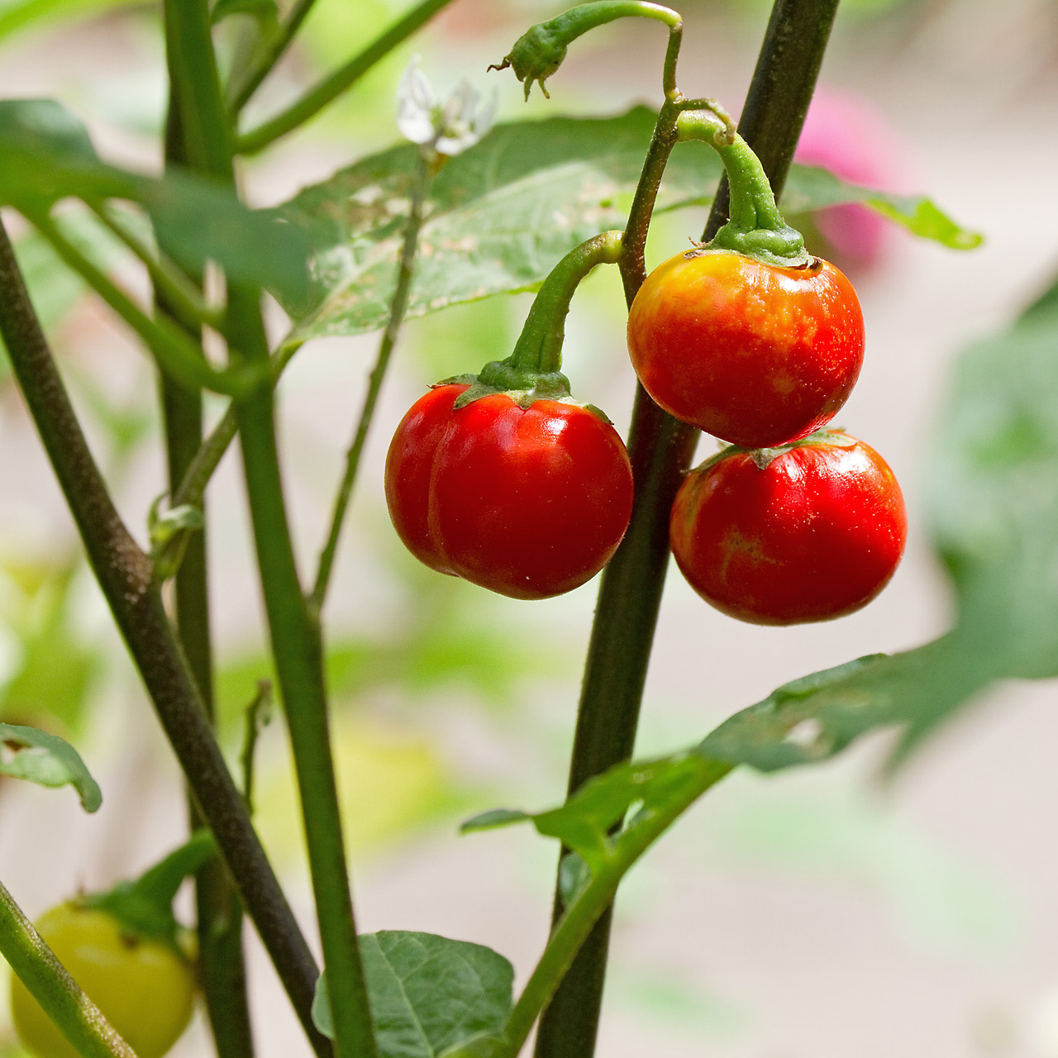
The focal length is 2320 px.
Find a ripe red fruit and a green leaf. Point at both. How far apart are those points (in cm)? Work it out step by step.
Ripe red fruit: at (507, 492), depth ≈ 22.4 cm
Green leaf: at (512, 216), depth ≈ 24.7 cm
Gap across the image ≈ 3.0 cm
Depth gap = 24.7 - 22.4 = 2.3 cm
Distance = √(gap across the image² + depth gap²) = √(3.0² + 2.3²) = 3.8 cm
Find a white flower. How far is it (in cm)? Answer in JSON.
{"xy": [442, 116], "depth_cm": 21.9}
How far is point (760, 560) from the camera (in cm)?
22.5
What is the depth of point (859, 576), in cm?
22.9
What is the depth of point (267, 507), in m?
0.203
